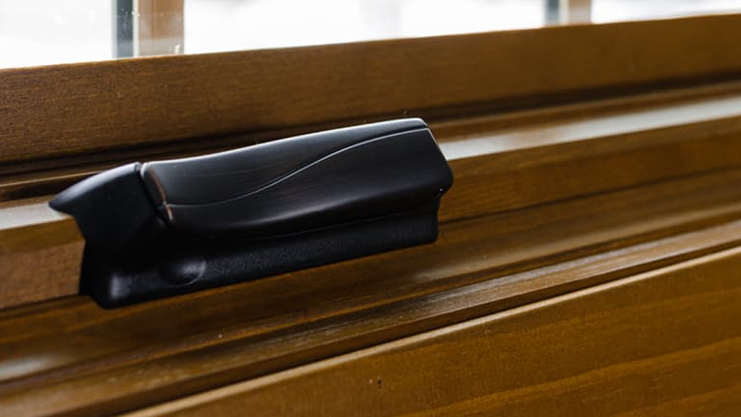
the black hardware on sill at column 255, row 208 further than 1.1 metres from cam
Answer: No
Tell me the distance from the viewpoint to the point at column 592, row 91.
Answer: Around 74.1 centimetres.
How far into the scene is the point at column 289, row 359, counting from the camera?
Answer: Roughly 58.8 centimetres.
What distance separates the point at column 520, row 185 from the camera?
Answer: It's roughly 67.2 centimetres from the lens.
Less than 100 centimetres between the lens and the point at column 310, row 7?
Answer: Yes
